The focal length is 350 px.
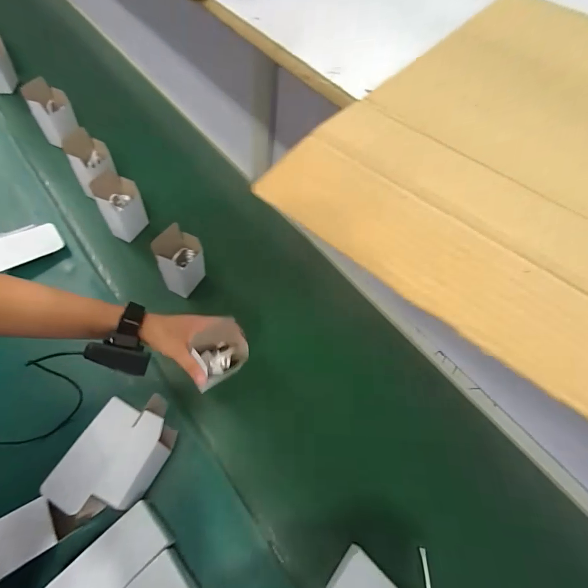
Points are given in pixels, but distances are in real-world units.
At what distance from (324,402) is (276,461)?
119mm

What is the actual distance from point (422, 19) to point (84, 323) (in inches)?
22.04

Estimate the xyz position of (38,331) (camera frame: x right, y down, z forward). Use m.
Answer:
(-0.300, 0.044, 0.393)

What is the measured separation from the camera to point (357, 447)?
558 millimetres

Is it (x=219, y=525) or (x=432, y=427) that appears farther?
(x=432, y=427)

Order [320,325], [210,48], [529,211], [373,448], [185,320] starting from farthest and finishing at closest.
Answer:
[210,48]
[320,325]
[373,448]
[185,320]
[529,211]

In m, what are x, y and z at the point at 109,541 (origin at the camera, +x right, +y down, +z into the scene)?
(-0.236, 0.314, 0.435)

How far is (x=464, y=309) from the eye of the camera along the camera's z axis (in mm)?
192

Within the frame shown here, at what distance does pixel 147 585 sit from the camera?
0.416m

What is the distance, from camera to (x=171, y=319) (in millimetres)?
446

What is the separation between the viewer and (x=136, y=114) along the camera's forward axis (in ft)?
5.758

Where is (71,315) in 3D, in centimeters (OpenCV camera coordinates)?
(-26.5, 2.6, 40.1)

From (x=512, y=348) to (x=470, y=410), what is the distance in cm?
44.0

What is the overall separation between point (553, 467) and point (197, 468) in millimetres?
575

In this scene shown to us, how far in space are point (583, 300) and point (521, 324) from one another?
39mm

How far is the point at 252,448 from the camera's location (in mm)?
552

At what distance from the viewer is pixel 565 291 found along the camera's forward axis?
0.654ft

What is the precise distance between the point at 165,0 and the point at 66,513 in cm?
123.9

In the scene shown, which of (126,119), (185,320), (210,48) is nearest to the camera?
(185,320)

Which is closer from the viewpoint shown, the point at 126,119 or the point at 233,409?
the point at 233,409

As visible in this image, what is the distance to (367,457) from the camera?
21.69 inches

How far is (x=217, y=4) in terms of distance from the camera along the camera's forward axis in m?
0.345
